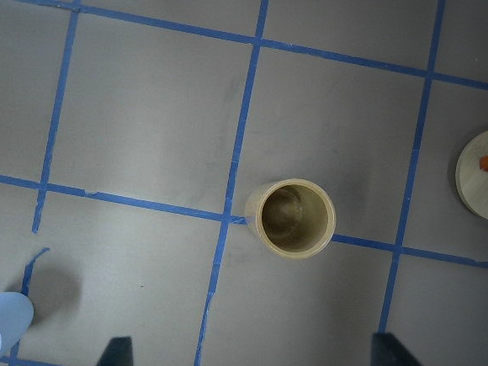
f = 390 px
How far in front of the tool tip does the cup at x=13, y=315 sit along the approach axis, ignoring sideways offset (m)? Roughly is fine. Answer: Around 0.29 m
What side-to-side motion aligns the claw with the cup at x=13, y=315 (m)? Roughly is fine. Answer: Left: 0.26 m
